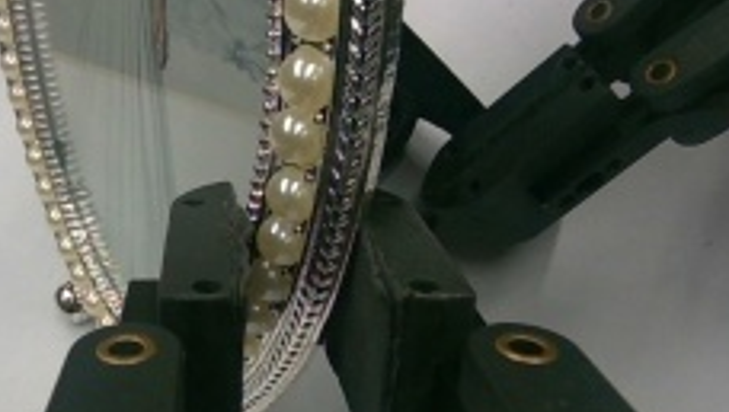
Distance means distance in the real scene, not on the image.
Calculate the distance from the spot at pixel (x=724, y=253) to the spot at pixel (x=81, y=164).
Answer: It's about 15.1 centimetres.
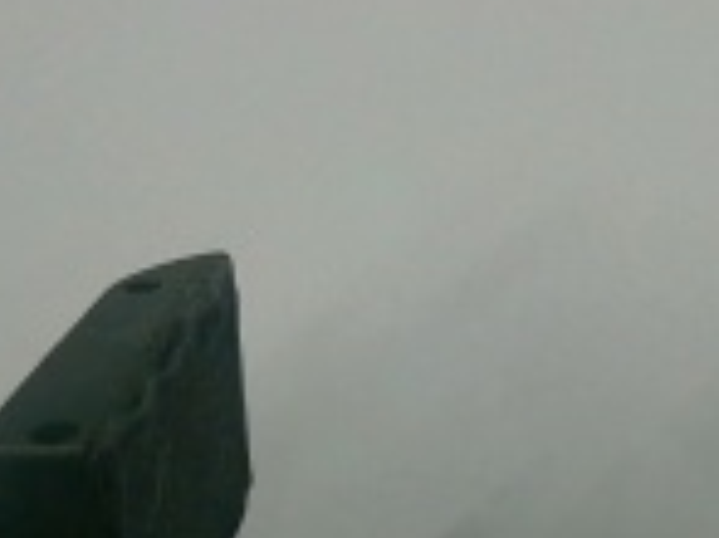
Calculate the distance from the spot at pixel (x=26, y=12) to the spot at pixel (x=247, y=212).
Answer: It's about 6.5 centimetres.
